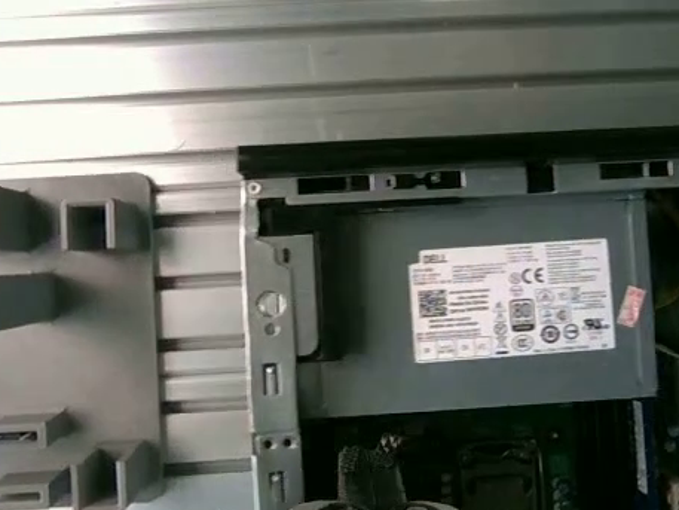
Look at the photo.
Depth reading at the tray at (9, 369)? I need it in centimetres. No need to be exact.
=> 37 cm
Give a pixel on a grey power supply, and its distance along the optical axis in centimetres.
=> (483, 324), 23 cm
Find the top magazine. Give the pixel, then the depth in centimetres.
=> I don't see the top magazine anywhere in the frame.
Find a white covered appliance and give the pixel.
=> I can't spot any white covered appliance.
